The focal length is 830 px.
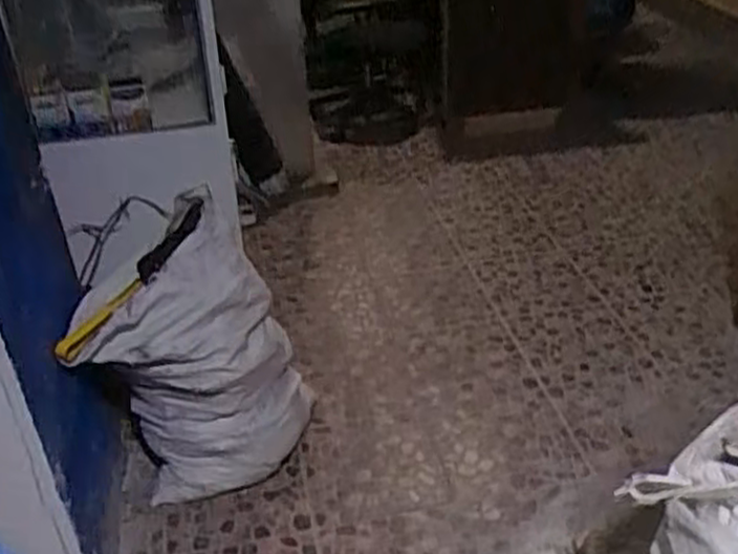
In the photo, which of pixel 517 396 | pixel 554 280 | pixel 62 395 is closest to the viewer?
pixel 62 395

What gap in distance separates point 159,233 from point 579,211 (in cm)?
147.8

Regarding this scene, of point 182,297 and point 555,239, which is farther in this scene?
point 555,239

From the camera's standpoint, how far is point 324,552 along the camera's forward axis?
169.9cm

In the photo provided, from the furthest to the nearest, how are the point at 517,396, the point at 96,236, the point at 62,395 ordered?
the point at 517,396, the point at 96,236, the point at 62,395

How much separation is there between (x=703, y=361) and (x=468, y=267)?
0.704 metres

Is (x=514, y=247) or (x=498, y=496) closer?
(x=498, y=496)

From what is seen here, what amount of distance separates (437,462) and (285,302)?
726 millimetres

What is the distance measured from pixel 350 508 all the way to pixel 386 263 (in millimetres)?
850

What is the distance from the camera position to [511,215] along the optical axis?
2742 mm

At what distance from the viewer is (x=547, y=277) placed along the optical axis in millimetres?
2435

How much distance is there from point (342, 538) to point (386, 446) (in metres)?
0.282

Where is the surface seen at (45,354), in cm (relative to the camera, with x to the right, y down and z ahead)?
(-61.0, 14.5, 155.5)

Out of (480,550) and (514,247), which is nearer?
(480,550)

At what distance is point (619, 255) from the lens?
251.9cm

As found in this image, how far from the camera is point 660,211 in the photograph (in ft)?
8.392

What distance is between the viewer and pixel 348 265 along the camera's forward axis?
8.026 ft

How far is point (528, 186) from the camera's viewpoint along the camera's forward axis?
2.866 metres

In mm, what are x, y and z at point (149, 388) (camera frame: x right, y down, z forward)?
(-431, 219, 1621)

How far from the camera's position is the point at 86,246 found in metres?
1.776

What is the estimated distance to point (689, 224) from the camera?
8.498ft

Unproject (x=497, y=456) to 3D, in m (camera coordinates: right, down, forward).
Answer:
(0.293, 0.410, 1.902)

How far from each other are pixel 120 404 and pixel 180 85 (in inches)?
30.06
